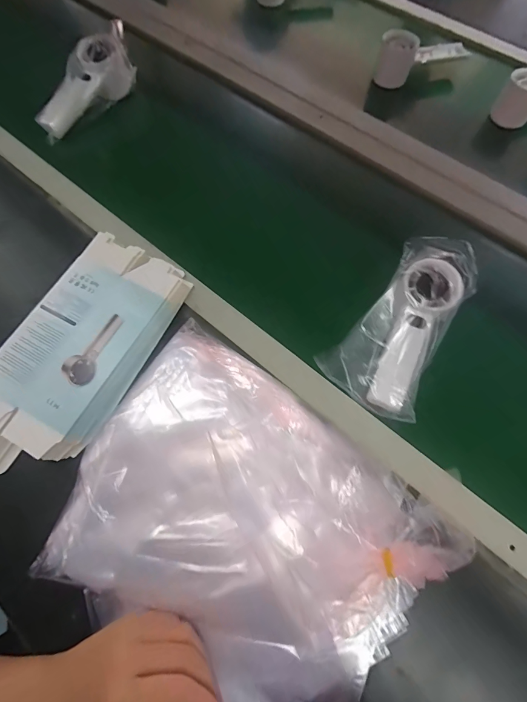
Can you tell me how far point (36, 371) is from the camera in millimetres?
341

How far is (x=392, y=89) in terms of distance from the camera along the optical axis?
1.924 feet

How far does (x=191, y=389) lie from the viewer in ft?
1.075

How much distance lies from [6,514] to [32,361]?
0.519 ft

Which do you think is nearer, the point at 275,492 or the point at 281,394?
the point at 275,492

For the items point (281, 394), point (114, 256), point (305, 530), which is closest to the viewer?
point (305, 530)

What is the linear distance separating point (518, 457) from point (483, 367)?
0.117 meters

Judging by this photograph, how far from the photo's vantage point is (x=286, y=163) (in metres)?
0.585

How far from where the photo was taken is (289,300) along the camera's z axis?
0.856 metres

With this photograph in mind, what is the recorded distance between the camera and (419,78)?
584 millimetres

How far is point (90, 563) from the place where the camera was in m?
0.289

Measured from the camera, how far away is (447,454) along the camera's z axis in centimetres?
47.8

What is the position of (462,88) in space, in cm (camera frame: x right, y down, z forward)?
(35.1, -46.3, 61.9)

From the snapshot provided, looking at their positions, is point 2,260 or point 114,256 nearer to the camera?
point 114,256

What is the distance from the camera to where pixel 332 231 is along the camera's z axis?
2.489ft

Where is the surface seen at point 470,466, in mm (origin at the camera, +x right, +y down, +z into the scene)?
(274, 152, 463)

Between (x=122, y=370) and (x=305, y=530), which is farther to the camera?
(x=122, y=370)

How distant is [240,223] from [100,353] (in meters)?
0.396

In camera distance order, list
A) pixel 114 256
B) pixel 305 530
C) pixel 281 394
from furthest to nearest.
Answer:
1. pixel 114 256
2. pixel 281 394
3. pixel 305 530

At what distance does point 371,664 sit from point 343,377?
23.8 cm

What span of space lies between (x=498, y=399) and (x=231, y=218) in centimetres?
49.7

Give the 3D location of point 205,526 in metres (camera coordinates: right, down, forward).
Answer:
(-0.048, 0.145, 0.290)

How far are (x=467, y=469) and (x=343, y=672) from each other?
29.7cm
